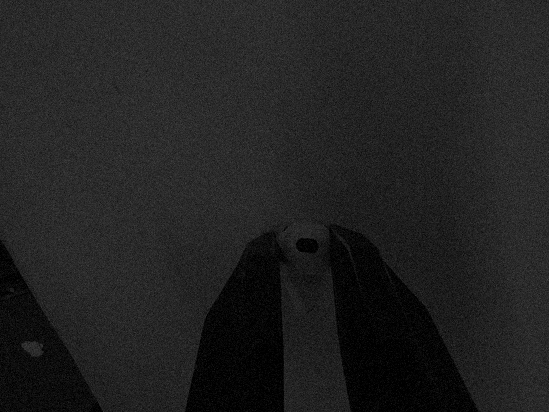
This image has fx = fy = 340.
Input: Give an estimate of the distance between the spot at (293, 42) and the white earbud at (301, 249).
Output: about 2.1 inches
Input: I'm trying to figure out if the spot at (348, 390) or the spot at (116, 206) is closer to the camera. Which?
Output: the spot at (348, 390)
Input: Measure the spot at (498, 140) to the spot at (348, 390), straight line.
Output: about 3.0 inches
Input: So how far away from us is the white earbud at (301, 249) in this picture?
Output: about 3.7 inches
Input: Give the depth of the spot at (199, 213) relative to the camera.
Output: about 3.9 inches
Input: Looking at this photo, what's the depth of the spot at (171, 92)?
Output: about 3.5 inches
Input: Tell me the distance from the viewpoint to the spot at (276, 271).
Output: about 2.9 inches
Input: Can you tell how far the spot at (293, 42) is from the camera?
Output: about 3.2 inches
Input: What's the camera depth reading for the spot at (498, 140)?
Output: about 3.5 inches
